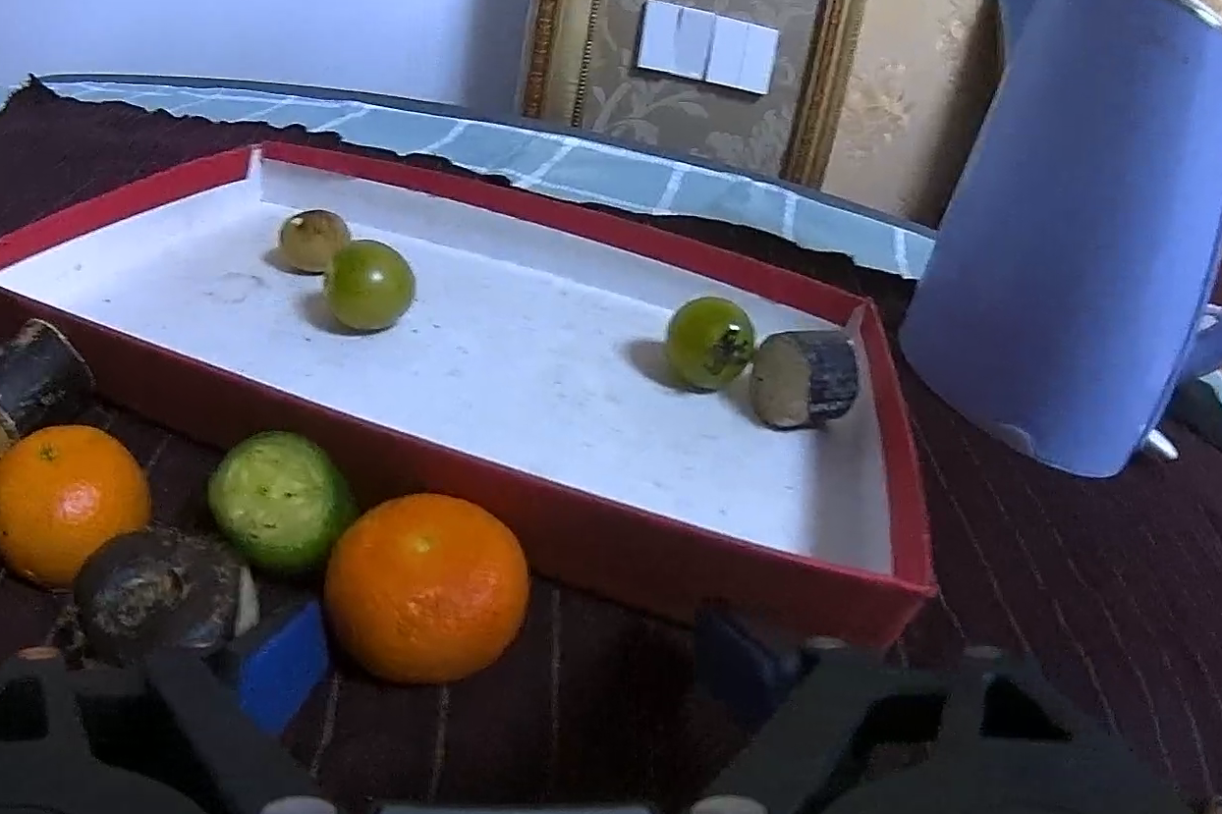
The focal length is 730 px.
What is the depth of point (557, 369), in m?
0.262
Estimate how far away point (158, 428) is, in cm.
20.5
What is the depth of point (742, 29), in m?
0.778
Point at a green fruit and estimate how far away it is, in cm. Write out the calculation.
Location: (709, 343)
Opposite edges: (677, 310), (740, 373)
Span in pixels = √((740 - 677)² + (373 - 310)²) = 89 px
Actual span ≈ 3.2 cm
Distance = focal length · actual span / span in pixels = 730 · 3.2 / 89 = 26.2 cm
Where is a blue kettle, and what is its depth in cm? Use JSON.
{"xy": [1058, 302], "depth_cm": 24.9}
